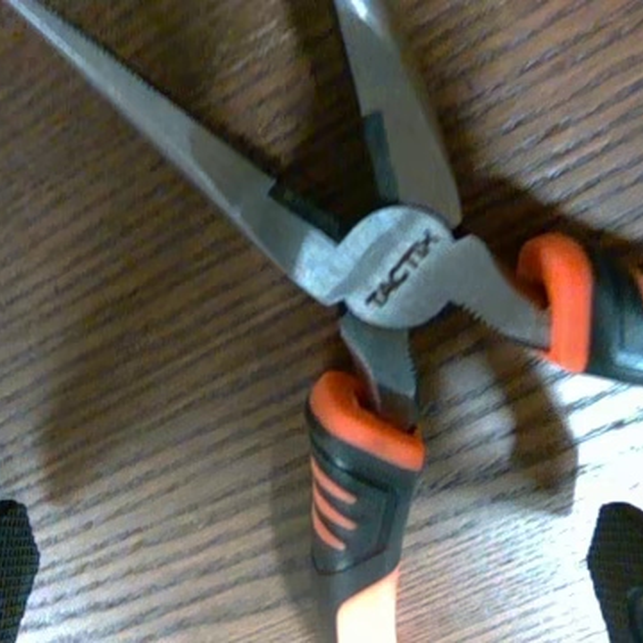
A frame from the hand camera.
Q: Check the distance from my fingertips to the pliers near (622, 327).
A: I'd put it at 5.7 centimetres.
